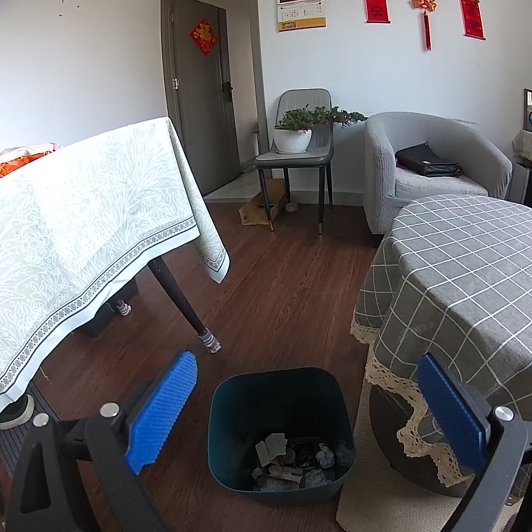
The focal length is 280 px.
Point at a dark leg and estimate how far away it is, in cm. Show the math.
Position in the image: (265, 195)
Edge pixels: (260, 168), (271, 230)
Apparent size = √((271 - 260)² + (230 - 168)²) = 63 px
Physical size ≈ 37.0 cm
Depth = focal length · physical size / apparent size = 280 · 37.0 / 63 = 164.4 cm
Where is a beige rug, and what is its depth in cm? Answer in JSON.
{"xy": [371, 492], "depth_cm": 47.3}
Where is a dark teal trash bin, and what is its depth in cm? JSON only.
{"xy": [295, 402], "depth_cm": 53.0}
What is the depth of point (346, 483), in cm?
50.0
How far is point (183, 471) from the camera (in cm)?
53.1
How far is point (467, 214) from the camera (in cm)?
42.5
